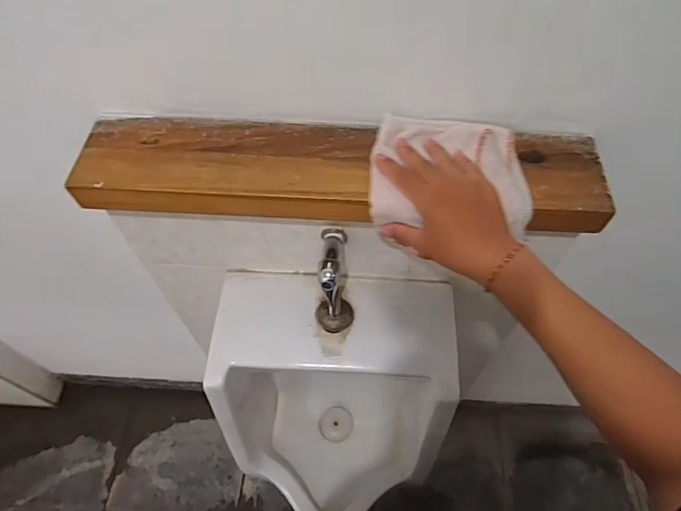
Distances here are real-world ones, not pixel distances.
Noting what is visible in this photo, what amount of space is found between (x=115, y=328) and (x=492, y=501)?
1.26m

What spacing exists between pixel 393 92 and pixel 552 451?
1.27 meters

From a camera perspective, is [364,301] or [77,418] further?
[77,418]

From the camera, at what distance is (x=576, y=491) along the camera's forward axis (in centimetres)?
135.8

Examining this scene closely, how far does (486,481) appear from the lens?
55.59 inches

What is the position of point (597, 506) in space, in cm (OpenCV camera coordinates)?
(74.0, 72.3, 131.8)

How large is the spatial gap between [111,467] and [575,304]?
5.029 ft

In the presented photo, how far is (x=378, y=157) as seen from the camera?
50.8 cm

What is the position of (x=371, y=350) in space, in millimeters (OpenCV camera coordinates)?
(42, 129, 625)

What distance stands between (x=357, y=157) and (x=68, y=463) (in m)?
1.50

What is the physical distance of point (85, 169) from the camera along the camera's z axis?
51.9 cm

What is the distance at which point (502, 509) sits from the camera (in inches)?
54.42

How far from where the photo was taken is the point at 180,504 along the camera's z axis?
1406mm

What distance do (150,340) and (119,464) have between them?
40.9cm

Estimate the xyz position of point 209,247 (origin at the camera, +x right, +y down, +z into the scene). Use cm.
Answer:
(-18.5, -1.1, 66.0)

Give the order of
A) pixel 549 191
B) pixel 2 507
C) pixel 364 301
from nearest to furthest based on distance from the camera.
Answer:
1. pixel 549 191
2. pixel 364 301
3. pixel 2 507

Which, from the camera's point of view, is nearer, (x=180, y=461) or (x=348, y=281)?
(x=348, y=281)

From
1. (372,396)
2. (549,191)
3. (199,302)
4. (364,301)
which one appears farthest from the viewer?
(372,396)

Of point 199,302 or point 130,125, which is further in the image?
point 199,302

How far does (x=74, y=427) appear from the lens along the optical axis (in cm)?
150.6

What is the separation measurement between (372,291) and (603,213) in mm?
306

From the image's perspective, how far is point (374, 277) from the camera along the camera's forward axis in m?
0.67

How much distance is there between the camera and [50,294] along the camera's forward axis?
1.28m
